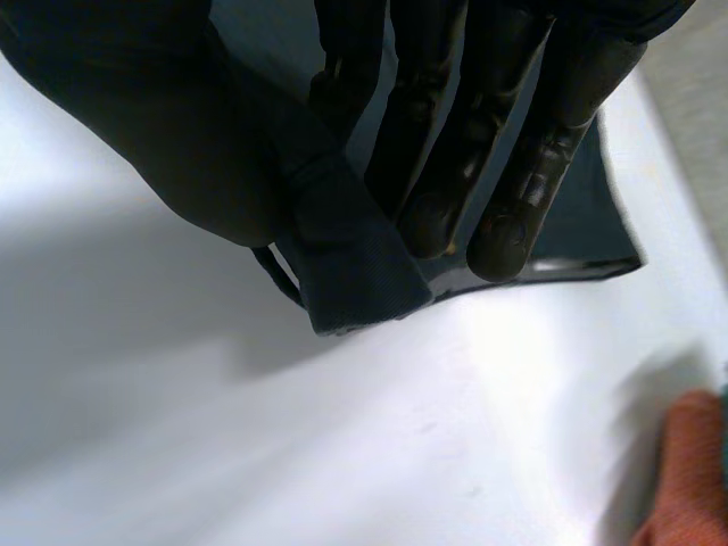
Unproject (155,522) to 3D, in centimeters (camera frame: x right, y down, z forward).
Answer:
(-6.8, 8.4, 14.7)

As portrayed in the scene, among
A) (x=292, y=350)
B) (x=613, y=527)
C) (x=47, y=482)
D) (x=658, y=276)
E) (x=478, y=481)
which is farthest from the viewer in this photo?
(x=658, y=276)

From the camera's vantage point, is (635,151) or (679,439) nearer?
(679,439)

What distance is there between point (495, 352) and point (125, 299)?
205 mm

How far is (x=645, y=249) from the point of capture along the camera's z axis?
45.8 cm

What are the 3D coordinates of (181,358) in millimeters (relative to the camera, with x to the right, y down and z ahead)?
(-67, 33, 167)

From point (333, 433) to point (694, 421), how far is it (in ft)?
0.964

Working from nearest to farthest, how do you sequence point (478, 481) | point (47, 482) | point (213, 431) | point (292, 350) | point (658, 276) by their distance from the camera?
point (47, 482) → point (213, 431) → point (292, 350) → point (478, 481) → point (658, 276)

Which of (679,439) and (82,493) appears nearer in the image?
(82,493)

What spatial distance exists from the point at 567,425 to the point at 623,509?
3.06 inches

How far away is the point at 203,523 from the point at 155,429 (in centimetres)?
3.7

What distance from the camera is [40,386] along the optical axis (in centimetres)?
14.0

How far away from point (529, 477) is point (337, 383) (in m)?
0.141

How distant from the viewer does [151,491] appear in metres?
0.149

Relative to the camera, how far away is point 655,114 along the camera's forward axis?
0.623 metres

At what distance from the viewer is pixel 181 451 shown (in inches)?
6.21

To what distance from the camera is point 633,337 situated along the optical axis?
1.264ft

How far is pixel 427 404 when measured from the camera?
230 millimetres

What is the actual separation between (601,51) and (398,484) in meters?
0.186

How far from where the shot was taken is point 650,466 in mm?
342

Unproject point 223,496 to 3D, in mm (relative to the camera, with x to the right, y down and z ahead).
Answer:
(-50, 82, 161)

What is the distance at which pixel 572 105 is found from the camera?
0.110m

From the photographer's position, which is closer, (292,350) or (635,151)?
(292,350)
